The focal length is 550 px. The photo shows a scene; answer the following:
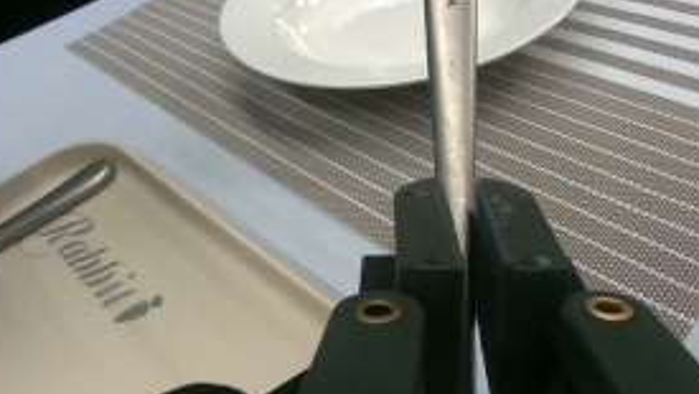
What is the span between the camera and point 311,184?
10.82 inches

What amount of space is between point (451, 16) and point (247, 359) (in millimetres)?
150

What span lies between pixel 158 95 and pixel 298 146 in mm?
120

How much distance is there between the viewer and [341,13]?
0.38 m

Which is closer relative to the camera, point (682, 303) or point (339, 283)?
point (682, 303)

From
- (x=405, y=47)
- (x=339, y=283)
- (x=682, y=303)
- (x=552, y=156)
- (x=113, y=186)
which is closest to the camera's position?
(x=682, y=303)

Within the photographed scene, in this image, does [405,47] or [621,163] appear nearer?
[621,163]

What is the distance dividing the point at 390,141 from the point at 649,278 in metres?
0.14

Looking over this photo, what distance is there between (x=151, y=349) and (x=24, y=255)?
0.332ft

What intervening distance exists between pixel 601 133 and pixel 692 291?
94 millimetres

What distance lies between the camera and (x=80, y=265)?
26.5 centimetres

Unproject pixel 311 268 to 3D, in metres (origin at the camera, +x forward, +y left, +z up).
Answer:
(0.236, 0.015, -0.030)

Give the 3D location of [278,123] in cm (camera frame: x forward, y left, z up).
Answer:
(31.7, 3.8, 4.0)

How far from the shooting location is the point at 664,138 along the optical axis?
0.791 ft

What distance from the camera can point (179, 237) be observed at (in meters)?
0.26

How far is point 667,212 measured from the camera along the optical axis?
0.694 feet

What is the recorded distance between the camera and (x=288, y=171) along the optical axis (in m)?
0.28

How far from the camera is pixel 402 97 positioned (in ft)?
1.01

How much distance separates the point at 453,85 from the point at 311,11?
289 mm

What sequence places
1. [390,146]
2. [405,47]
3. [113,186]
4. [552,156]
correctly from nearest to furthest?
[552,156]
[390,146]
[113,186]
[405,47]

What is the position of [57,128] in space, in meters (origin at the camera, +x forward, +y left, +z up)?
(0.365, 0.176, 0.041)

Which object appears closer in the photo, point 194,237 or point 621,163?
point 621,163

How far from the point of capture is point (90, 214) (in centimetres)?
29.1
